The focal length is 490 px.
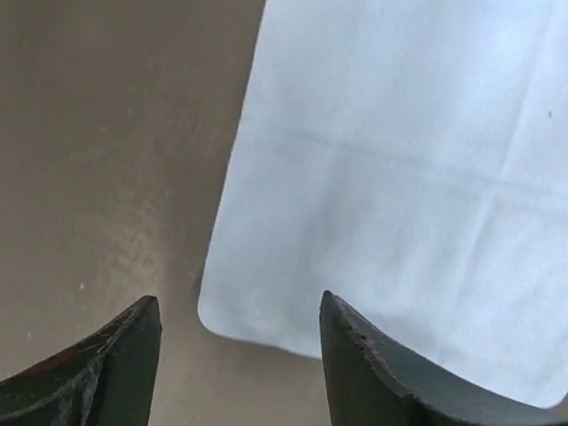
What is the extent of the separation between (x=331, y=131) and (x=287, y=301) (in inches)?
2.33

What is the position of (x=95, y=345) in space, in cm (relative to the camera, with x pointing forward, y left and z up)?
(9.8, 4.0, -2.8)

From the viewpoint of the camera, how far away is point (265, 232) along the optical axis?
164 millimetres

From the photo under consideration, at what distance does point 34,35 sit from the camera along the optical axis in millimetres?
150

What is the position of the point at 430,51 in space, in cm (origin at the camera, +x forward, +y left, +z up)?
(15.6, -4.5, 5.0)

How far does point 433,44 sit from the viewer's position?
156 millimetres

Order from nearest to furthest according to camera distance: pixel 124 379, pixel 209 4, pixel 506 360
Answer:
pixel 124 379 → pixel 209 4 → pixel 506 360

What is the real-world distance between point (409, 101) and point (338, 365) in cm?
8.6

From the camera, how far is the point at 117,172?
158mm

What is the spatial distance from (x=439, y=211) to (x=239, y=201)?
6.6 cm

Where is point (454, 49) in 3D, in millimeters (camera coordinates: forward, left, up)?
(156, -52, 50)

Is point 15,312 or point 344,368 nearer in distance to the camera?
point 344,368

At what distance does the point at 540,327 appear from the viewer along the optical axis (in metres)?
0.17

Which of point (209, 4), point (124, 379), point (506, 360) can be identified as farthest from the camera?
point (506, 360)

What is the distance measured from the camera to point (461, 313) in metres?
0.17

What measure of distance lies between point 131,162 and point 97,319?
0.06 m

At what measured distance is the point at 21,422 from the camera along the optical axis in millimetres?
57

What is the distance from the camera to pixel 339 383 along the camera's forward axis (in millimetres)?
120

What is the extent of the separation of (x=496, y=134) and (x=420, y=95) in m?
0.03

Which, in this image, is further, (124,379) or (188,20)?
(188,20)

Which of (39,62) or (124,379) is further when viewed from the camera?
(39,62)

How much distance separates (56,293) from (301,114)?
4.09 inches

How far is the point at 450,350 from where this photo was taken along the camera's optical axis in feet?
0.57
